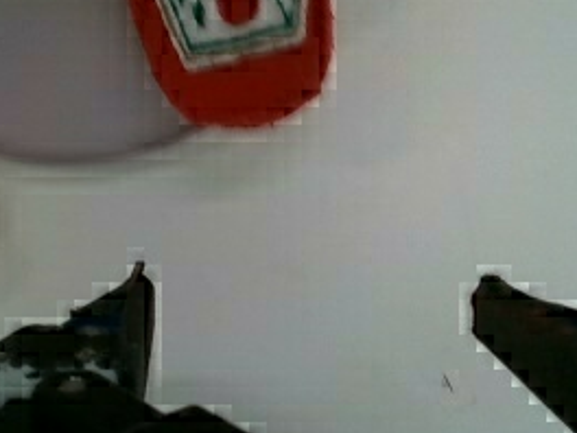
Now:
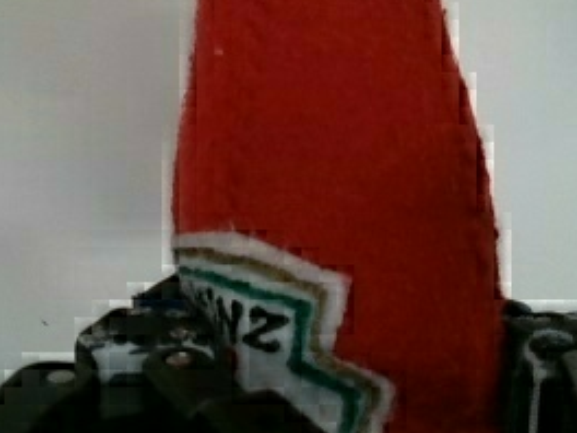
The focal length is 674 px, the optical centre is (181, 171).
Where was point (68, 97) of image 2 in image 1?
out of view
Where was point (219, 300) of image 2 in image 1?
moved
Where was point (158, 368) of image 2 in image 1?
on the gripper
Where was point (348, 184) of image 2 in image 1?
out of view
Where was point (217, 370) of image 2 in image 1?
on the gripper
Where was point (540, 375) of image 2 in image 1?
on the gripper
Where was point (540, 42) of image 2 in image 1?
out of view
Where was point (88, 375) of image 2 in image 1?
on the gripper
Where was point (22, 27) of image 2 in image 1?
out of view
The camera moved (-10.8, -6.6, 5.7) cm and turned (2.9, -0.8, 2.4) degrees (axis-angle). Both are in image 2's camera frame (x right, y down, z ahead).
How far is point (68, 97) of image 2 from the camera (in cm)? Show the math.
In image 1: out of view, so can't triangulate
Depth ~ 24.1 cm
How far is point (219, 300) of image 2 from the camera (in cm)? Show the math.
In image 1: it moved, so can't triangulate
Depth ~ 12.5 cm
